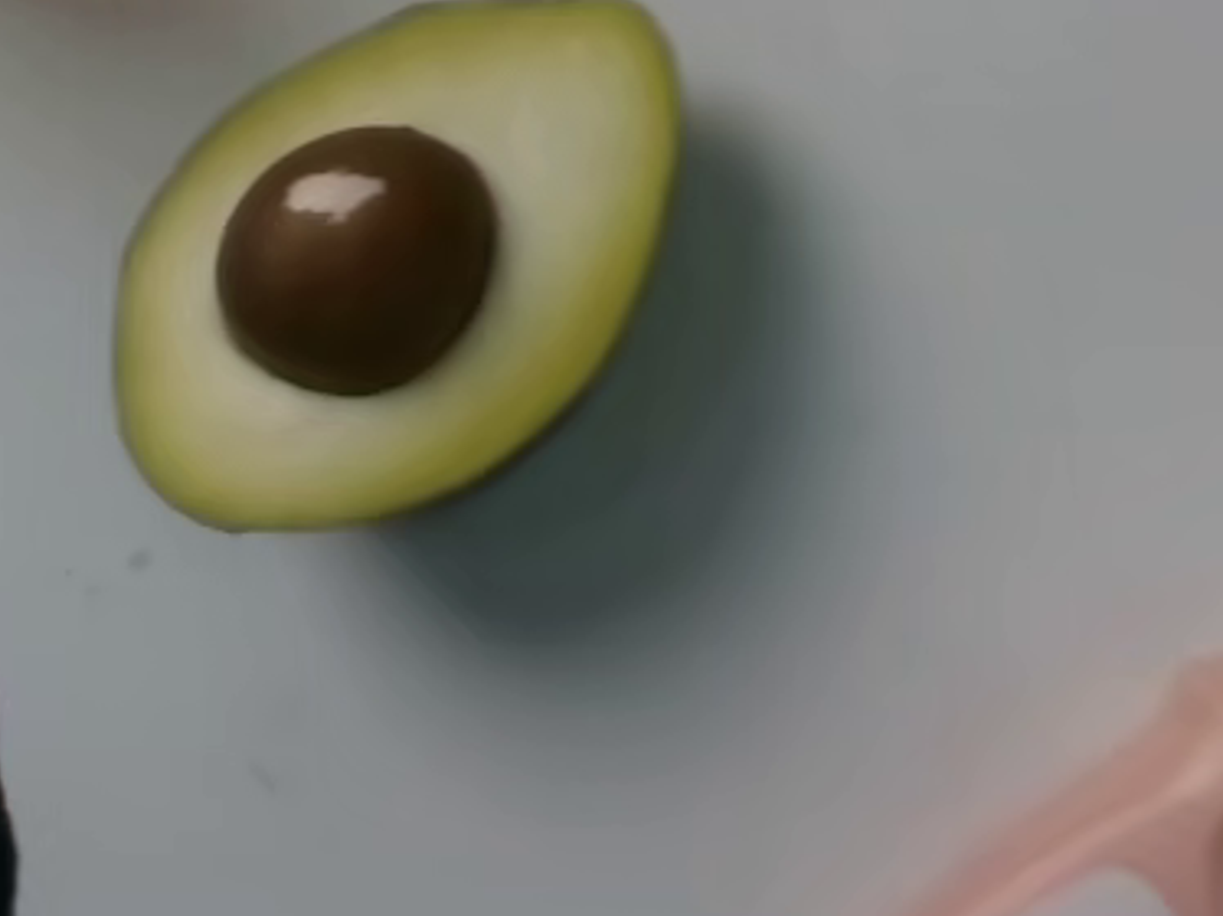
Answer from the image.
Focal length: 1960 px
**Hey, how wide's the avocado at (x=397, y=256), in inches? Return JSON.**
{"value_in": 3.2}

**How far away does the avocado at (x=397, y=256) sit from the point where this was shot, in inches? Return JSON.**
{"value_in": 9.3}

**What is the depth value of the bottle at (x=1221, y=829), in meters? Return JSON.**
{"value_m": 0.245}

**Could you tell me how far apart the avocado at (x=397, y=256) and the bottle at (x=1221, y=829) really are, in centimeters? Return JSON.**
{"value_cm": 12.3}

